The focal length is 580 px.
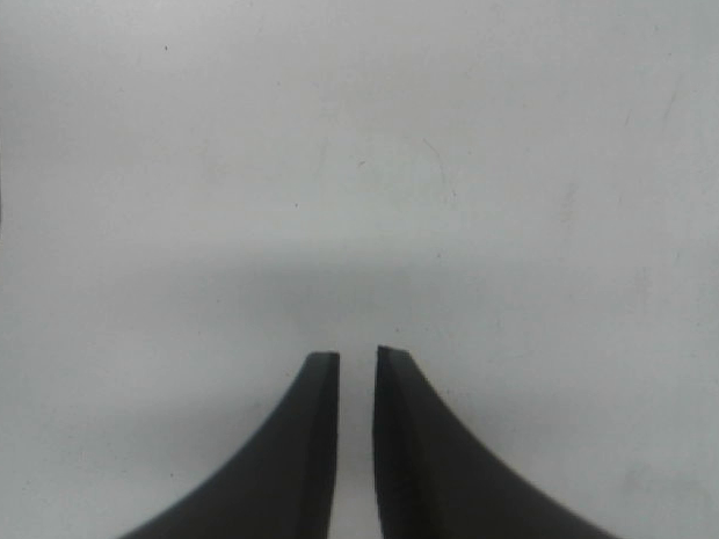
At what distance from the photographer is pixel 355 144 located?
223 millimetres

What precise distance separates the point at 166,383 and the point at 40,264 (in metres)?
0.064

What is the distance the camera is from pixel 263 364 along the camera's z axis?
0.772 ft

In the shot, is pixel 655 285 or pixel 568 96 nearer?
pixel 568 96

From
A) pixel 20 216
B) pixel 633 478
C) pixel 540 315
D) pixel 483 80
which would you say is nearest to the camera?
pixel 20 216

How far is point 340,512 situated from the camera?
0.258 meters

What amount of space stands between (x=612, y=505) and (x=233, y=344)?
0.202m

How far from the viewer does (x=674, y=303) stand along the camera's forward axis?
27.2 centimetres

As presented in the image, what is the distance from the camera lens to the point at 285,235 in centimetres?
22.6

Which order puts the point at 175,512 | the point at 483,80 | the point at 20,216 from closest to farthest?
the point at 175,512, the point at 20,216, the point at 483,80

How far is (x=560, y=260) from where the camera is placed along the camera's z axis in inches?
10.00

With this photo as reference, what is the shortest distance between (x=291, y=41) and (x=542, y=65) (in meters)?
0.101

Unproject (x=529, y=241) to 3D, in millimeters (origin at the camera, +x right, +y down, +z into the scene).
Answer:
(73, -12, 249)

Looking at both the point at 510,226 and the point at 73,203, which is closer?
the point at 73,203

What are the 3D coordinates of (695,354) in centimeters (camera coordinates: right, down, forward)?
(15.9, 4.0, 28.0)

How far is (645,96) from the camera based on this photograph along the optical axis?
0.805 feet

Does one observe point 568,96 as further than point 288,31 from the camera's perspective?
Yes

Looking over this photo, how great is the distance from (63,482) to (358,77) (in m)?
0.193

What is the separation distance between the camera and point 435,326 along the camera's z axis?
248 millimetres

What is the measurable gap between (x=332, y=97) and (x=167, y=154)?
0.064m

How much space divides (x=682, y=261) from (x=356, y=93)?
0.169 m

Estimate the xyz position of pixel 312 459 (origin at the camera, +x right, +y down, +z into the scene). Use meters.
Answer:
(-0.006, 0.025, 0.078)

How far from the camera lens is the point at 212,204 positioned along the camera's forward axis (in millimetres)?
217
